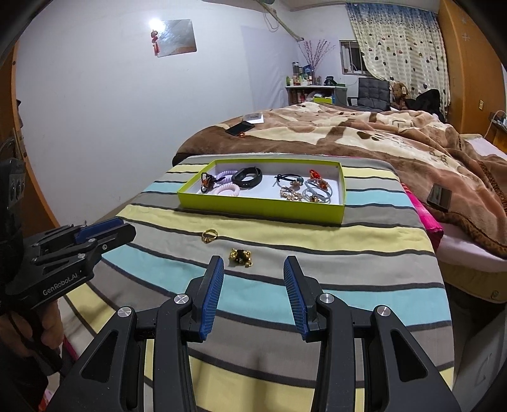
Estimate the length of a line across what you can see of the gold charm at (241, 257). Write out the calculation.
Actual span ~ 2.6 cm
Edge pixels: (230, 254), (251, 260)
Span in the image = sqrt((251 - 230)**2 + (260 - 254)**2) = 22 px
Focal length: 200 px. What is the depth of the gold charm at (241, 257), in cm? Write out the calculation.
Distance from the camera = focal length * actual span / span in the image = 200 * 2.6 / 22 = 23.6 cm
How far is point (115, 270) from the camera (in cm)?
23.2
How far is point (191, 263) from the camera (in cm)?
23.3
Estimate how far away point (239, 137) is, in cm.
88.7
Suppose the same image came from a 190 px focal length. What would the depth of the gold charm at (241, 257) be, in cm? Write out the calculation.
Distance from the camera = focal length * actual span / span in the image = 190 * 2.6 / 22 = 22.5 cm
